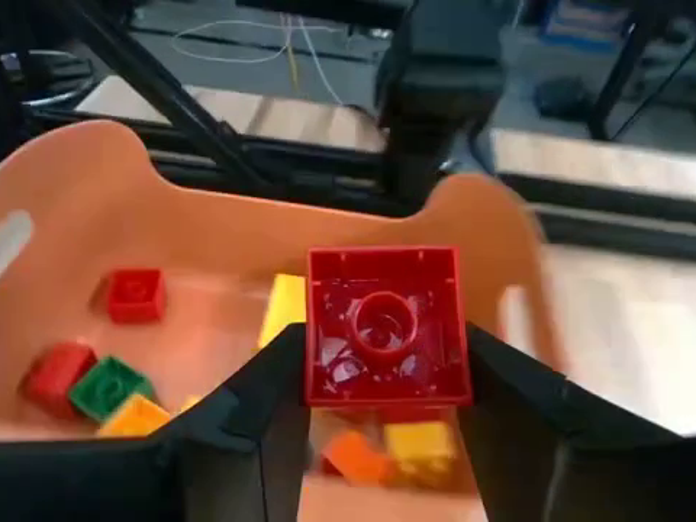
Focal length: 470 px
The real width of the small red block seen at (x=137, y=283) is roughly 37 mm.
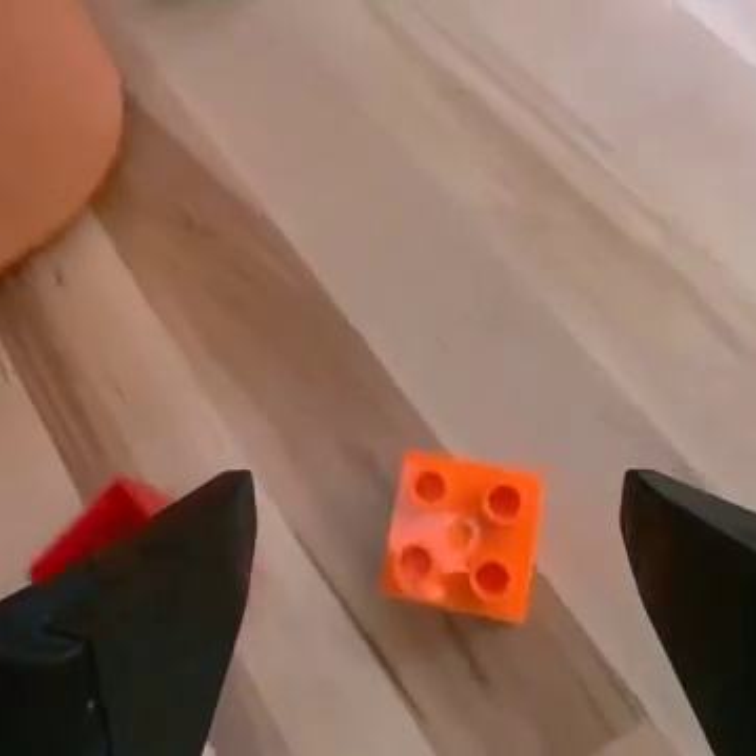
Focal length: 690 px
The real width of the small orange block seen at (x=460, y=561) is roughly 30 mm.
